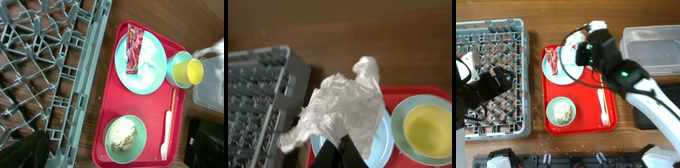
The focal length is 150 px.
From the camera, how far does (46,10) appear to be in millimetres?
337

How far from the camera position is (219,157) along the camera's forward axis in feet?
0.22

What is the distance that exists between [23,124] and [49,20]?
23.0 centimetres

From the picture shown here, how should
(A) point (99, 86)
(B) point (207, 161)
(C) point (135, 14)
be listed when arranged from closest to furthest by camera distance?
(B) point (207, 161) < (A) point (99, 86) < (C) point (135, 14)

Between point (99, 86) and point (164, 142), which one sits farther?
point (164, 142)

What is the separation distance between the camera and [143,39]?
1.489 feet

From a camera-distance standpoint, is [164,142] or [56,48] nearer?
[56,48]

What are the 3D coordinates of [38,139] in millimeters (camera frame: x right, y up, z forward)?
(-41, -31, 87)

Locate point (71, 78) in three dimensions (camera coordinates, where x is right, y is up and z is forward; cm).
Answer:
(-9.5, 1.3, 36.3)

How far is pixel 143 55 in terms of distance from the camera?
456 mm

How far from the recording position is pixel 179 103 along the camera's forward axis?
51.6cm

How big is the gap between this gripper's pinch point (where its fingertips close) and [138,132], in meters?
0.36

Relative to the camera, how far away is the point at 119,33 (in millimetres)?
416

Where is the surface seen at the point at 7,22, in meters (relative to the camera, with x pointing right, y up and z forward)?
(-0.198, 0.118, 0.300)

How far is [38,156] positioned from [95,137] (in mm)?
306

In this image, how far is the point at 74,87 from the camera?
362 millimetres

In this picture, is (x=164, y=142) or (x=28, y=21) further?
(x=164, y=142)

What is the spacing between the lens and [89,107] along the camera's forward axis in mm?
386

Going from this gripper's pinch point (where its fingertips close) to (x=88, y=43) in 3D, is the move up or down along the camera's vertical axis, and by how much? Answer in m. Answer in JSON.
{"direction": "up", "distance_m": 0.122}

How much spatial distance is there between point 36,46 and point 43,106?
0.13m

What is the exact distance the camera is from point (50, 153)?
344 millimetres

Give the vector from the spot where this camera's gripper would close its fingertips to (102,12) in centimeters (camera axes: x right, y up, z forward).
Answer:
(-2.5, 18.1, 21.9)

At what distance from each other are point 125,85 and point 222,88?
1.656 feet

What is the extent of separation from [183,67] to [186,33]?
201 millimetres

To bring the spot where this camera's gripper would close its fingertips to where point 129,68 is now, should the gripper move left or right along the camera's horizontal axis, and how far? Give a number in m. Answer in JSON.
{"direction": "right", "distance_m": 0.041}

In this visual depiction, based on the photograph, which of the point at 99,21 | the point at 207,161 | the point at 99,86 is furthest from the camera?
the point at 99,86

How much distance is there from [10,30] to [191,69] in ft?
1.48
